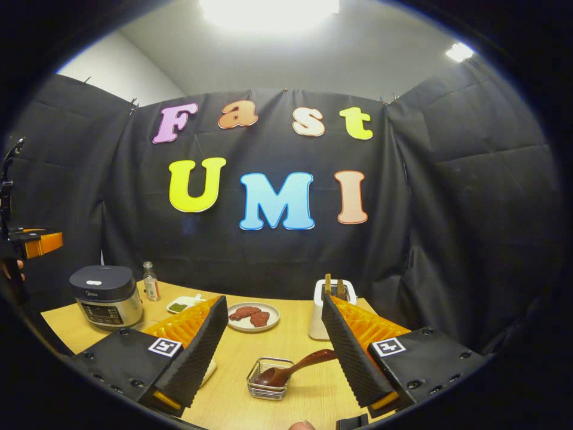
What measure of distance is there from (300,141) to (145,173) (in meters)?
0.94

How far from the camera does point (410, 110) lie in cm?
79.7

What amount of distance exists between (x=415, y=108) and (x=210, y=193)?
1.29 metres

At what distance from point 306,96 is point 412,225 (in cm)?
111.5

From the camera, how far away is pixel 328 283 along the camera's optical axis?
509 millimetres

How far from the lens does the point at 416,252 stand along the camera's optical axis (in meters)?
0.80

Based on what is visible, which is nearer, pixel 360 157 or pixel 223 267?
pixel 223 267

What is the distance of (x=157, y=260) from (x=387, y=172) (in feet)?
4.60

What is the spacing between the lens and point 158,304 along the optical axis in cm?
57.2

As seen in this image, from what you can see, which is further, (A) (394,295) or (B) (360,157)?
(B) (360,157)

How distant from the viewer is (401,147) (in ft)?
3.06

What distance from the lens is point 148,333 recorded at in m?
0.06

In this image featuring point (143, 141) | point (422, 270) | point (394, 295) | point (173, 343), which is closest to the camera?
point (173, 343)

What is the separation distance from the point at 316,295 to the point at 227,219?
1.995ft

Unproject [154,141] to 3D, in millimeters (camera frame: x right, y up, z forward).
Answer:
(-826, 537, 923)

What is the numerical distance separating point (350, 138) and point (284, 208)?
627 millimetres

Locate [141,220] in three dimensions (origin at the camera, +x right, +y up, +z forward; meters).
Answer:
(-0.811, -0.033, 0.855)

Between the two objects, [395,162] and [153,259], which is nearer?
[153,259]

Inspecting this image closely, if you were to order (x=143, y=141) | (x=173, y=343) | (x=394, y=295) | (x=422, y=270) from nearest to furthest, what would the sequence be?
1. (x=173, y=343)
2. (x=422, y=270)
3. (x=394, y=295)
4. (x=143, y=141)

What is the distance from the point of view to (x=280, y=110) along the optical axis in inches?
39.98

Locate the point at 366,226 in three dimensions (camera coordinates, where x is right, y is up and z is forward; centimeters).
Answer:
(42.7, -6.5, 96.7)

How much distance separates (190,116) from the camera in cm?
97.1

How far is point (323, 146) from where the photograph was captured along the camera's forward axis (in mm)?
1002
